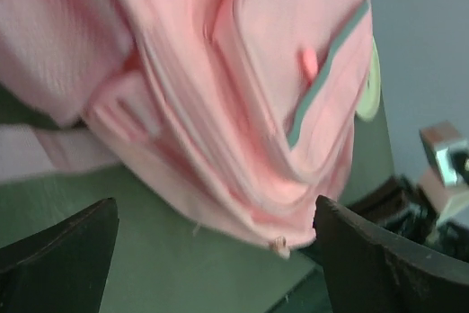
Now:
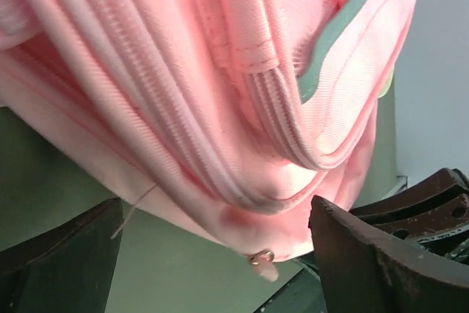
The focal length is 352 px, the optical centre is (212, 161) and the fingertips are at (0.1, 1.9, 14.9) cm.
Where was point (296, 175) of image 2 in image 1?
[294, 188]
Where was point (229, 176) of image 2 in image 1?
[254, 191]
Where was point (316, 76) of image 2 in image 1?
[298, 131]
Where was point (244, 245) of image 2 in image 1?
[267, 235]
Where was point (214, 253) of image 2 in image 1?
[246, 252]
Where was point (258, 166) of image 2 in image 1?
[270, 184]
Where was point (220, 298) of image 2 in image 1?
[254, 286]
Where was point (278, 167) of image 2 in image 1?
[283, 184]
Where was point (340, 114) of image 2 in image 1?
[317, 149]
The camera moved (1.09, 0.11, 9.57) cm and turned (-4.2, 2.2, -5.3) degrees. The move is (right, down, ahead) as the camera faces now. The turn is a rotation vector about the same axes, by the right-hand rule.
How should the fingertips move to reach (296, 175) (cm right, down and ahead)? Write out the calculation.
Same point in image 1: (294, 188)
Lens distortion: small
Corrected for the turn = (294, 188) rotated by (4.2, -2.2, 5.3) degrees = (278, 169)
Shift in x = 278 - 296 = -18 px
Pixels from centre = 278 - 212 = 66 px
Depth = (focal length × move right - pixels from centre × move ahead) / shift = (352 × 1.09 - 66 × 9.57) / (-18) = (383.68 - 631.62) / (-18) = -247.94 / (-18) = 13.8 cm
Right of the camera = (x - centre x) × depth / focal length = (296 - 212) × 13.8 / 352 = 3.3 cm
Down from the camera = (y - centre y) × depth / focal length = (175 - 161) × 13.8 / 352 = 0.5 cm
From the fingertips = (right, down, depth) - fingertips = (3.3, 0.5, 13.8) - (0.1, 1.9, 14.9) = (3.2, -1.4, -1.1) cm
Between the fingers? maybe
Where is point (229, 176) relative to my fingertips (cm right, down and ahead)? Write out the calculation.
Same point in image 1: (254, 191)
Lens distortion: small
Corrected for the turn = (254, 191) rotated by (4.2, -2.2, 5.3) degrees = (238, 168)
Shift in x = 238 - 229 = 9 px, too small to triangulate
Estimated depth ≈ 11.8 cm
Right of the camera = (x - centre x) × depth / focal length = (229 - 212) × 11.8 / 352 = 0.6 cm
Down from the camera = (y - centre y) × depth / focal length = (176 - 161) × 11.8 / 352 = 0.5 cm
From the fingertips = (right, down, depth) - fingertips = (0.6, 0.5, 11.8) - (0.1, 1.9, 14.9) = (0.5, -1.4, -3.1) cm
Between the fingers? no
